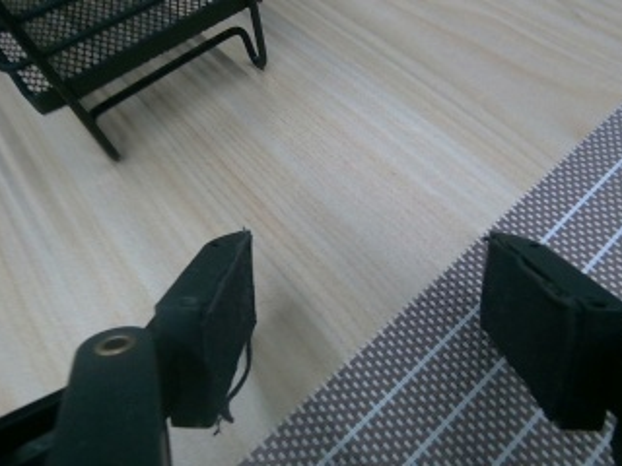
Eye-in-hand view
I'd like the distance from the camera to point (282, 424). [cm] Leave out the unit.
10.0
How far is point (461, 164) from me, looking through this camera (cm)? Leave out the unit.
13.1
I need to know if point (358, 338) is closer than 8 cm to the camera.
nope
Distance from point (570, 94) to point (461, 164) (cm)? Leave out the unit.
5.1
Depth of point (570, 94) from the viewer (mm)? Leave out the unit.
141
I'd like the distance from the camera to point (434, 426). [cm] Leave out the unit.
9.6
